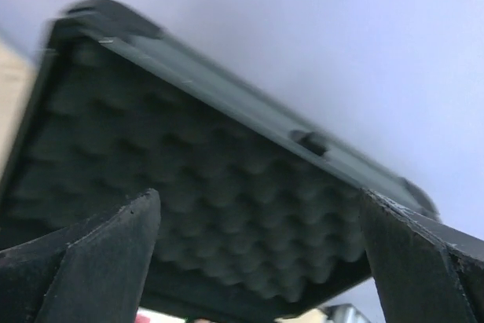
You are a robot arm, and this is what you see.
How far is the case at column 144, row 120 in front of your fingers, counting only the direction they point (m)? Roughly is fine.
0.08
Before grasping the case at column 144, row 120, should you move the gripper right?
No
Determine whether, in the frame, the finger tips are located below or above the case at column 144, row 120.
Below
